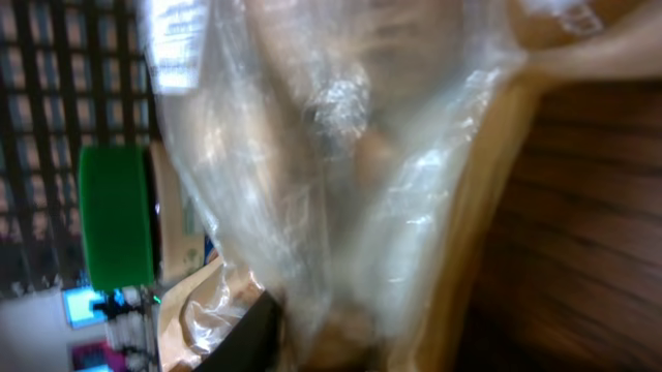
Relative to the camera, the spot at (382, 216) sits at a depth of 0.07 meters.
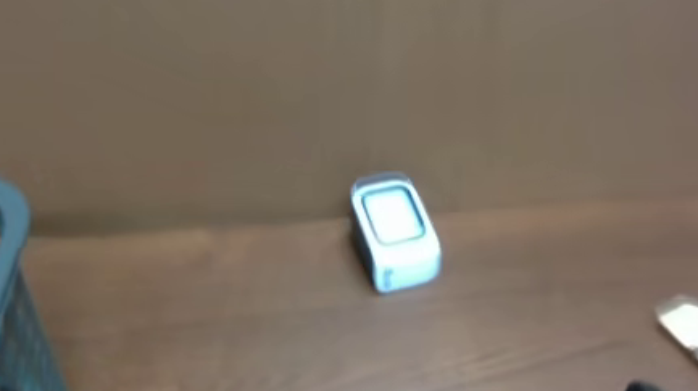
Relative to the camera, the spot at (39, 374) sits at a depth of 0.41 meters.
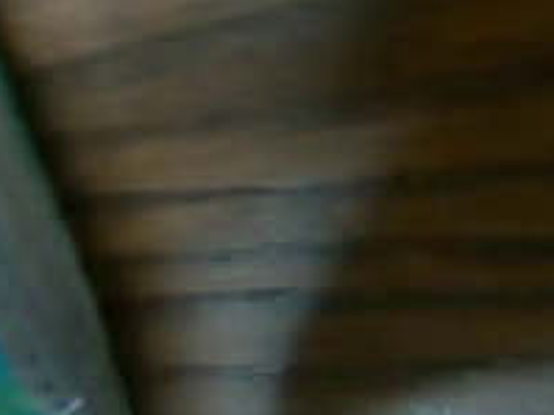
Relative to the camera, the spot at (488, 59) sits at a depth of 0.08 meters.
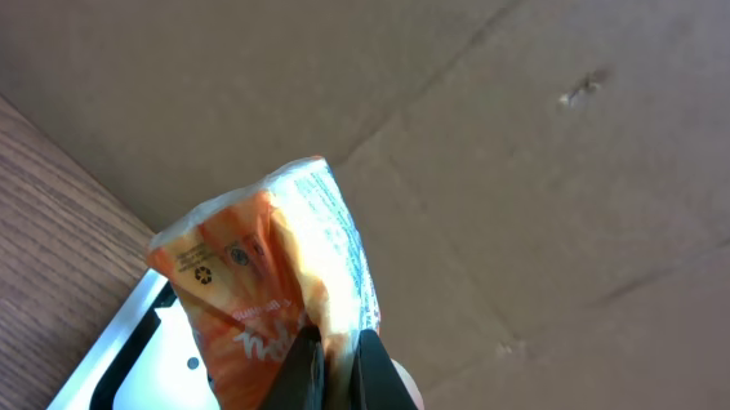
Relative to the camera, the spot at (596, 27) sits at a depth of 0.16 meters.
